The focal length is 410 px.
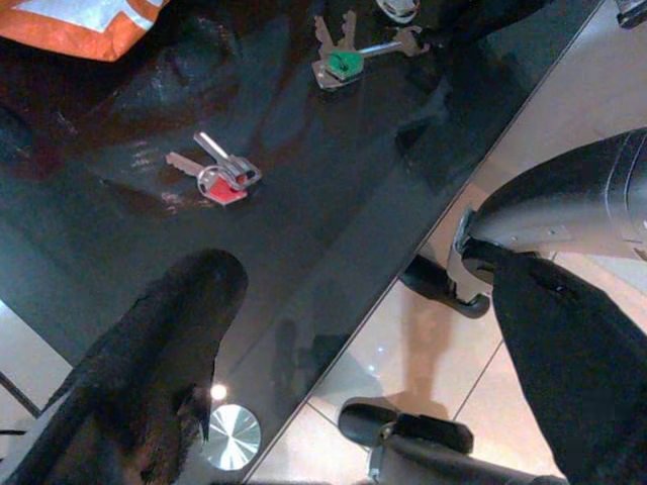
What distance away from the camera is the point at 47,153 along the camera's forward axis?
0.746 feet

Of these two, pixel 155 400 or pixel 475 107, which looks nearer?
pixel 155 400

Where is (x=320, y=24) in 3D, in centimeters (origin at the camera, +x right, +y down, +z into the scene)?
(-0.4, -13.4, 24.9)

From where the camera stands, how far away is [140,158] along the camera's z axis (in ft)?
0.751

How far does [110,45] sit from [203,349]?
0.220 metres

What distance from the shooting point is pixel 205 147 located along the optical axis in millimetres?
224

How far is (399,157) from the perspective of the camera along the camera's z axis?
0.789ft

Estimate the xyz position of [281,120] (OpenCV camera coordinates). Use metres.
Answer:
(-0.027, -0.071, 0.239)

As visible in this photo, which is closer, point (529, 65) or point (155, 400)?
point (155, 400)

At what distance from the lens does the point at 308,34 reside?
0.824 feet

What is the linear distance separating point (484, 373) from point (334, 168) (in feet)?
2.270

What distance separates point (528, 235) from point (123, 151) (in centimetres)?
34.9

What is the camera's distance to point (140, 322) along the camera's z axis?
0.066 metres

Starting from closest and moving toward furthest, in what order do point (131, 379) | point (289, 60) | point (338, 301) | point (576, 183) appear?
point (131, 379) < point (338, 301) < point (289, 60) < point (576, 183)

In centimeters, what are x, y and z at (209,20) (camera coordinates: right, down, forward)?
(-7.2, -13.7, 25.0)

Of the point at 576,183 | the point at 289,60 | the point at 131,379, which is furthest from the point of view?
the point at 576,183

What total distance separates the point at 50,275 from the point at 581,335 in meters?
0.237

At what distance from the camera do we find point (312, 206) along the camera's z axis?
0.755ft

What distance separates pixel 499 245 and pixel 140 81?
371 mm

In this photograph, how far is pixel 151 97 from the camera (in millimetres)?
237

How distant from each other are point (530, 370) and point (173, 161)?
0.659ft

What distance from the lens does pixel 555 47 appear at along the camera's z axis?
10.42 inches
